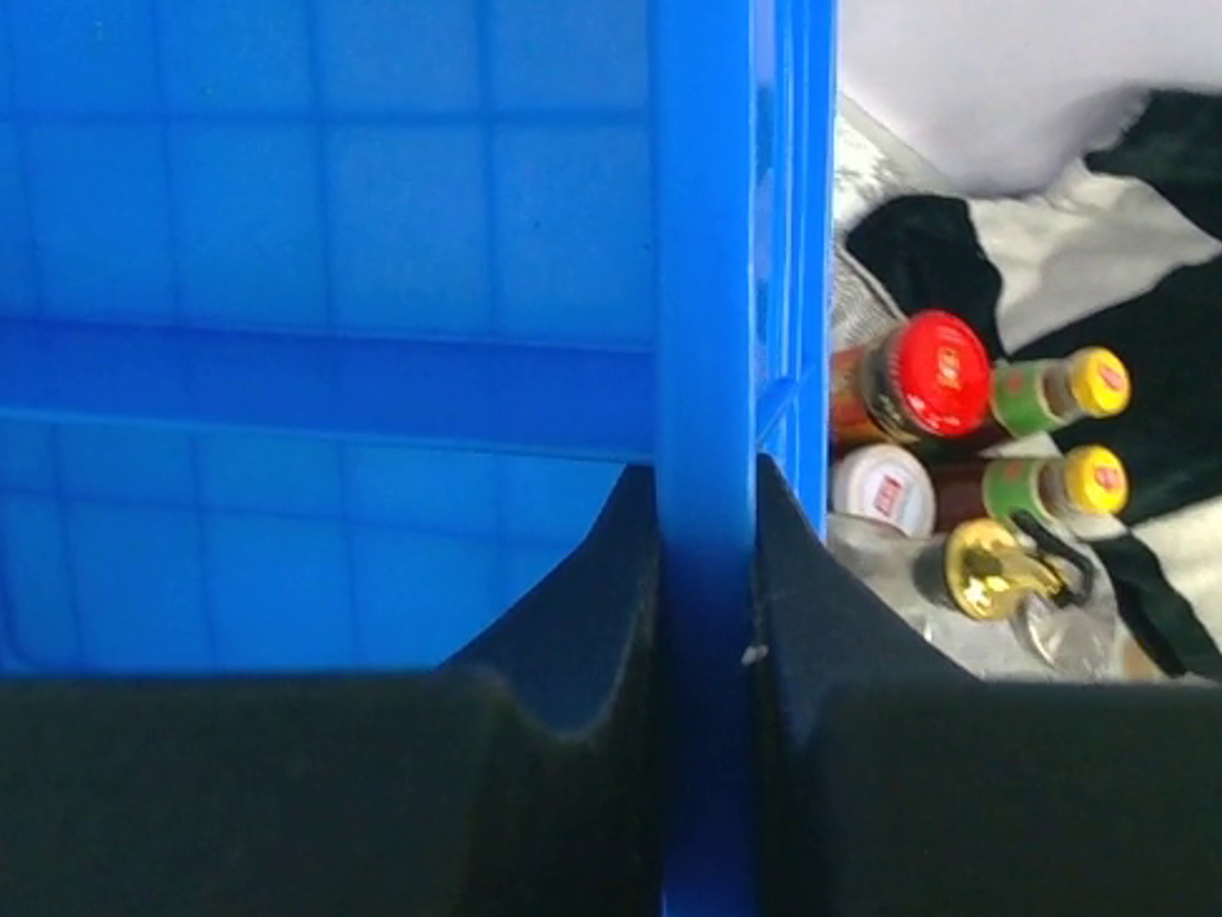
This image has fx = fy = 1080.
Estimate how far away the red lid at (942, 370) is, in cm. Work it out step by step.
True size ≈ 6.7 cm
Opposite edges: (942, 311), (942, 437)
Size in pixels = 437 − 311 = 126 px
Distance from the camera = focal length × true size ÷ size in pixels = 1080 × 6.7 ÷ 126 = 57.4 cm
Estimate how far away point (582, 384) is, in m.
0.17
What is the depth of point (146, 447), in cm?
21.5
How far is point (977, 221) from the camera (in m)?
0.79
